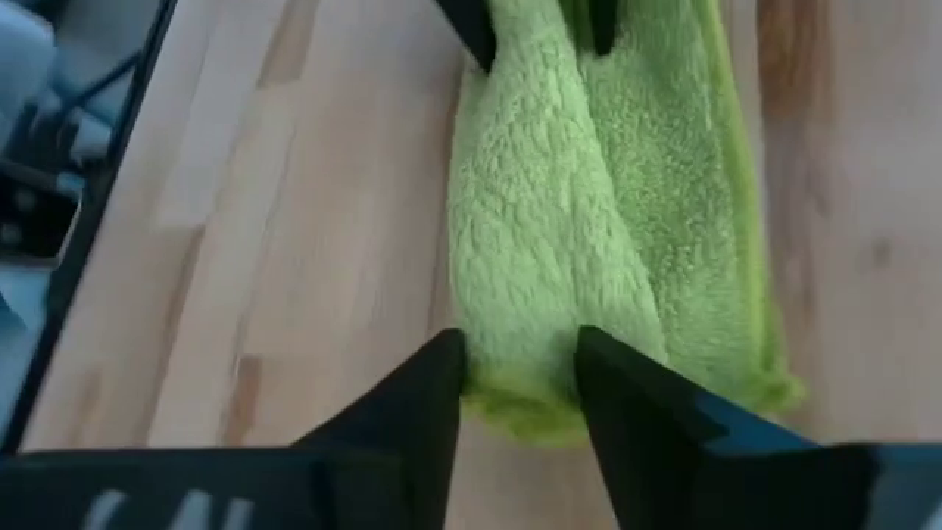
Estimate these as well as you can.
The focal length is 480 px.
- Gripper-to-lime green microfiber towel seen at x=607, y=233 alignment offset, please. Answer in inches.
- 0.8 in to the right, then 1.0 in up.
- Tell me how much farther the gripper must advance to line up with the lime green microfiber towel. Answer in inches.
- 0.3 in.
